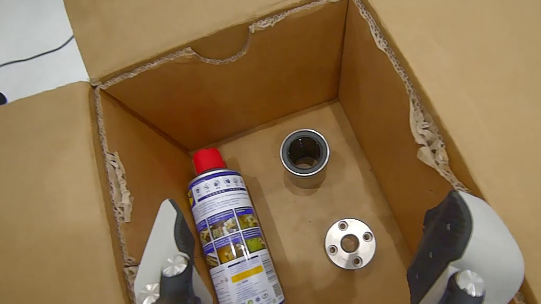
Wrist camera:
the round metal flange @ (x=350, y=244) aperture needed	5.8 centimetres
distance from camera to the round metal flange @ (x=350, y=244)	29.2 centimetres
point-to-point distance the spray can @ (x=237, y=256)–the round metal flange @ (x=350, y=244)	12.9 centimetres
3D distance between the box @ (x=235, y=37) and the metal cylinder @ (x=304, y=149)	13.0 centimetres
